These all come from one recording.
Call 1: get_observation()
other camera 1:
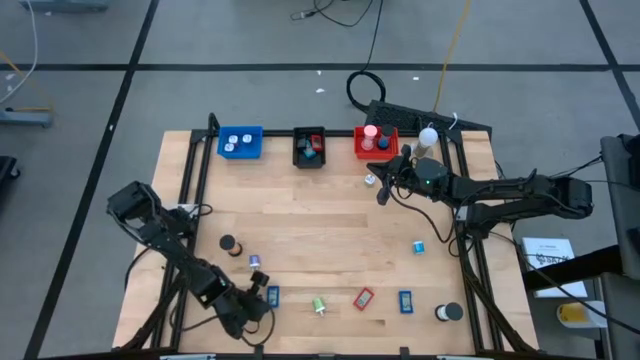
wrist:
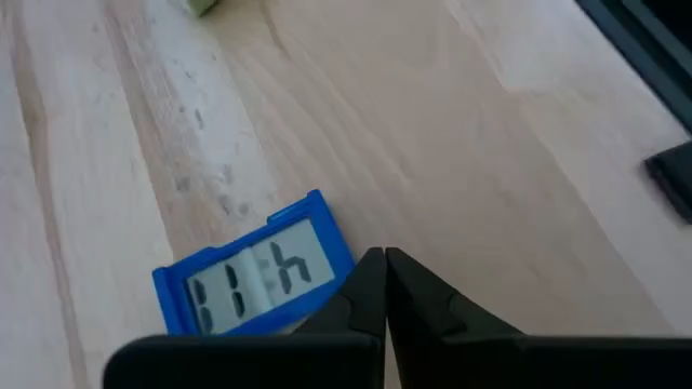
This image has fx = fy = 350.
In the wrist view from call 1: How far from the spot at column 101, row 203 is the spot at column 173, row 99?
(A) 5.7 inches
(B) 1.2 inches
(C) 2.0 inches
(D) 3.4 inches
(C) 2.0 inches
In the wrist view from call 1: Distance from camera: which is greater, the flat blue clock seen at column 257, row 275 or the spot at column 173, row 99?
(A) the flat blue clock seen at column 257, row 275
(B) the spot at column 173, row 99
(B) the spot at column 173, row 99
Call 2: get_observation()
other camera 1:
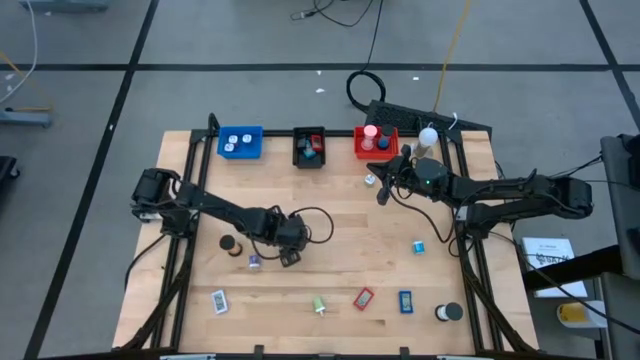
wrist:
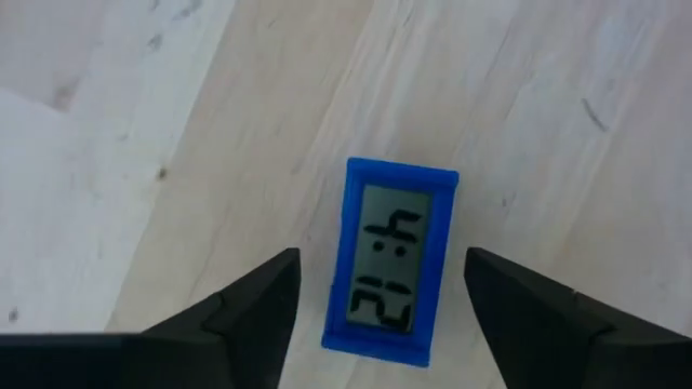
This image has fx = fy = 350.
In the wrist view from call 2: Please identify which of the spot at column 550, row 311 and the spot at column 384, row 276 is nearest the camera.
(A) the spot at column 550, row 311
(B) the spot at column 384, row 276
(A) the spot at column 550, row 311
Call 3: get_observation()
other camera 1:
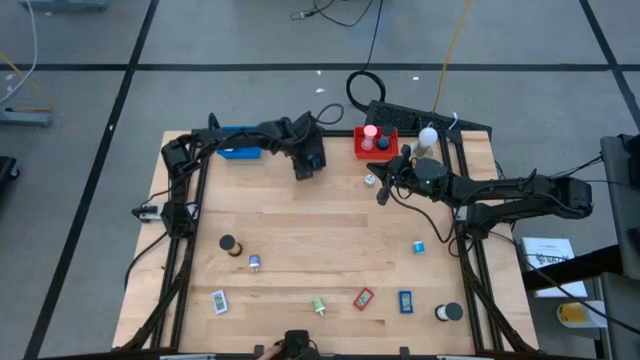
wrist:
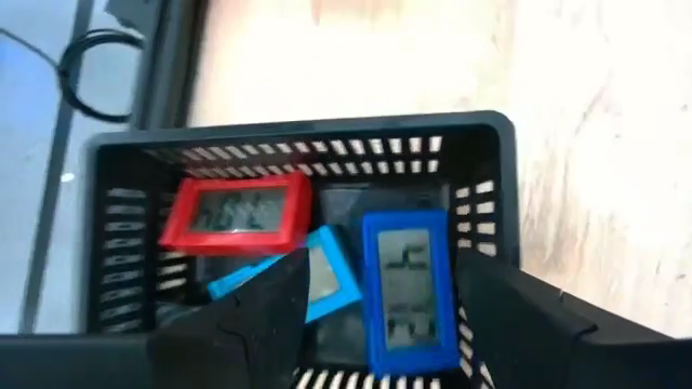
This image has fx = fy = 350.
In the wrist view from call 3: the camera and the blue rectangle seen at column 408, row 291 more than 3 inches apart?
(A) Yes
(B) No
(A) Yes
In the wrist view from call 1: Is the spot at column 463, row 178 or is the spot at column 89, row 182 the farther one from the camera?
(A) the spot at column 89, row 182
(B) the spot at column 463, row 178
(A) the spot at column 89, row 182
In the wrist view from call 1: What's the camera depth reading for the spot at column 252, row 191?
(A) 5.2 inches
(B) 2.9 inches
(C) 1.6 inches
(A) 5.2 inches
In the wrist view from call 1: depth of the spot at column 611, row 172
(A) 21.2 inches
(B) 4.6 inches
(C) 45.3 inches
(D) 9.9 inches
(B) 4.6 inches
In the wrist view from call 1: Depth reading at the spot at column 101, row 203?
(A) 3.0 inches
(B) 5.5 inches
(B) 5.5 inches
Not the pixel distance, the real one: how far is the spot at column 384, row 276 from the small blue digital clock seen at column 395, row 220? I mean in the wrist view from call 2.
0.7 inches.
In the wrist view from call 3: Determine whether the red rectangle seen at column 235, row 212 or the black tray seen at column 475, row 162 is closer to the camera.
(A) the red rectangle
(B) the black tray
(B) the black tray
